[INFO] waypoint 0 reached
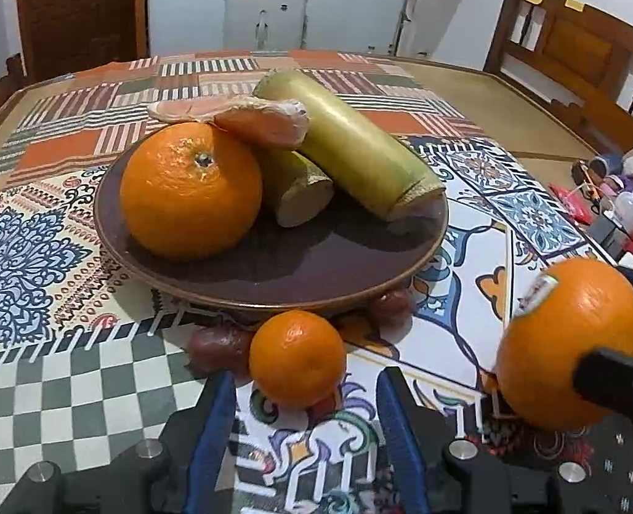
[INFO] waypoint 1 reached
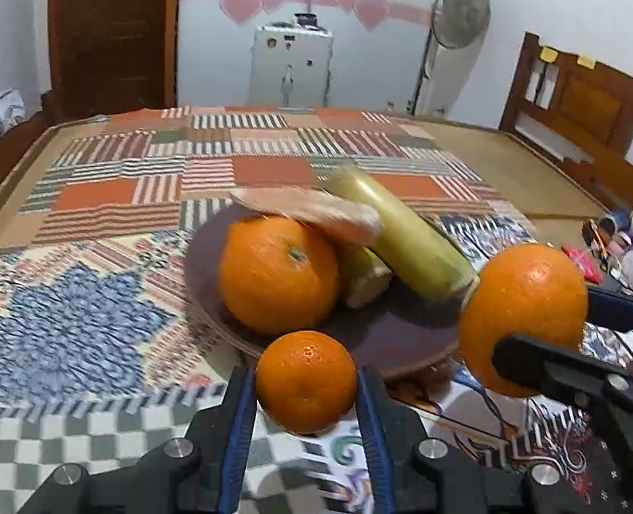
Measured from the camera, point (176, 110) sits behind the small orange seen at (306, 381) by 1035 millimetres.
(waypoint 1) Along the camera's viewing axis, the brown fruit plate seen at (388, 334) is 217 millimetres out.
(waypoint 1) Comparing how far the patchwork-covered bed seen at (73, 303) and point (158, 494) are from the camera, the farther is the patchwork-covered bed seen at (73, 303).
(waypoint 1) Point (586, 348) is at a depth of 237 millimetres.
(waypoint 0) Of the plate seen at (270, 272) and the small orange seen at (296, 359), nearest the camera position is the small orange.
